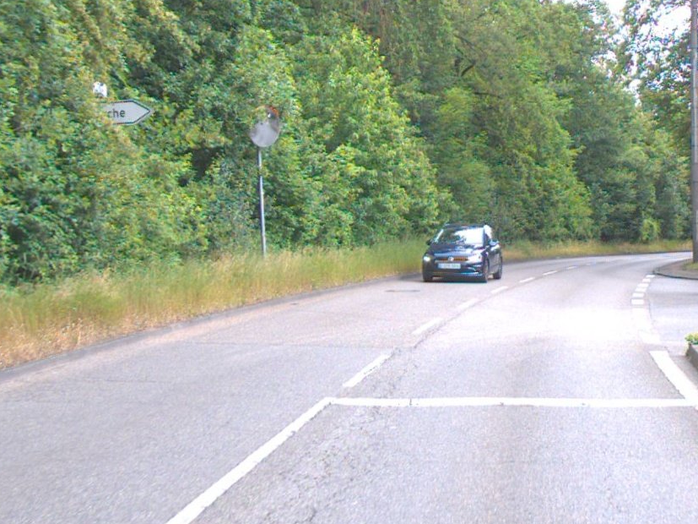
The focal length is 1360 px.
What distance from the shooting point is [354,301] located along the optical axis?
2862 cm

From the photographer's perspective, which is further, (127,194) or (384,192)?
(384,192)

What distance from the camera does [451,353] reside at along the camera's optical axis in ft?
56.5

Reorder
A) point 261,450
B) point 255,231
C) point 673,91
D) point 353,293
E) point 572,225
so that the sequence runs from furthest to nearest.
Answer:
point 572,225
point 673,91
point 353,293
point 255,231
point 261,450

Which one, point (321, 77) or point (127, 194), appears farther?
point (321, 77)

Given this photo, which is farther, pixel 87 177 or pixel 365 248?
pixel 365 248

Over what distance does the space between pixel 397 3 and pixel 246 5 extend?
22.0 m

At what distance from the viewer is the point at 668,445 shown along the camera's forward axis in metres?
9.93

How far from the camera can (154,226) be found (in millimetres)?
19912

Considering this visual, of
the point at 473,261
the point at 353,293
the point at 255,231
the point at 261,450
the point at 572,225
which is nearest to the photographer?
the point at 261,450

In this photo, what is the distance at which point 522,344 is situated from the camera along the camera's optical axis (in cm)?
1842

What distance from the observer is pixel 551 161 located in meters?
72.9

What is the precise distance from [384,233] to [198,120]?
37.4 ft

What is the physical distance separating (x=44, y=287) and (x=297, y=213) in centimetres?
1288

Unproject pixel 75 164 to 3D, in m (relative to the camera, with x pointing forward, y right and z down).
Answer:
(18.34, -3.56, -1.22)

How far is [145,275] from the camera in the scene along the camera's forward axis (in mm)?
19938

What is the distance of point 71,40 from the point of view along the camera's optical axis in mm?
19236

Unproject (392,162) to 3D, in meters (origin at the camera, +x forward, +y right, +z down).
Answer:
(37.63, 1.22, -2.61)

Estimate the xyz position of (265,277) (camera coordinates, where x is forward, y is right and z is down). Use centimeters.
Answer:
(2568, -154, 28)

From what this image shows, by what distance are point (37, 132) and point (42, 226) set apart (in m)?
1.60

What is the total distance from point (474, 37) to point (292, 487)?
48546 millimetres

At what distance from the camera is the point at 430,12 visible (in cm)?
4897

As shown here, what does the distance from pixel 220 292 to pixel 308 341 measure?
4052mm
